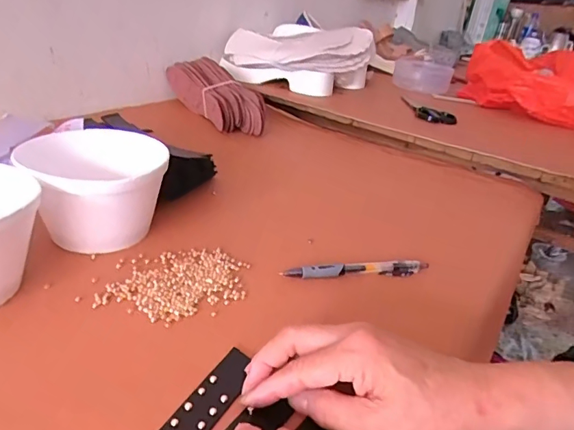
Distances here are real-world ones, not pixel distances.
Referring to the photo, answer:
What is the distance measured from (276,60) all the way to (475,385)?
70.1 cm

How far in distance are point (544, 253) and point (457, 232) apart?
46.62 inches

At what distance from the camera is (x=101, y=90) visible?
0.78m

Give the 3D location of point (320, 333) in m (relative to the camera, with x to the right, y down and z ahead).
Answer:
(0.020, 0.072, 0.280)

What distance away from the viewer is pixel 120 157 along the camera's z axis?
17.64 inches

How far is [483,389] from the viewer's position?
25.2 cm

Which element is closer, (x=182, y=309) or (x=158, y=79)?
(x=182, y=309)

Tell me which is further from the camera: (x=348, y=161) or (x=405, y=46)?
(x=405, y=46)

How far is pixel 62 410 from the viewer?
10.68 inches

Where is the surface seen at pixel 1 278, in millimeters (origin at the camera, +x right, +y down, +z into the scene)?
(-200, 44, 323)

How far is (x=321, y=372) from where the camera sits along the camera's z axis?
25.9cm

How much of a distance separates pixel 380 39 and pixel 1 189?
0.94m

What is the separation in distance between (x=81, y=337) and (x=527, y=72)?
815 mm

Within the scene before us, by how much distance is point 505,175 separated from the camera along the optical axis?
0.66m

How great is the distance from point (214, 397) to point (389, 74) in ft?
2.88

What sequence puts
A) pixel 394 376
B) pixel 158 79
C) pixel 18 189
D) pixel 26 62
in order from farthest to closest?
pixel 158 79, pixel 26 62, pixel 18 189, pixel 394 376

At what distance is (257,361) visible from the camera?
0.29 meters

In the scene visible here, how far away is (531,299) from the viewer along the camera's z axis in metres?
1.52

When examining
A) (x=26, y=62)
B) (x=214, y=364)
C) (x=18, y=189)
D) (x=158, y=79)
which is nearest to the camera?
(x=214, y=364)

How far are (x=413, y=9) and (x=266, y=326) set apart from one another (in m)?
1.07

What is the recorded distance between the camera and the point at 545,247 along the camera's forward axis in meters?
1.68

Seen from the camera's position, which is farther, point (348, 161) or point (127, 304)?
point (348, 161)

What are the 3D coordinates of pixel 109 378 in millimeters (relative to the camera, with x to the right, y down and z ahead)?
(-113, 104, 294)
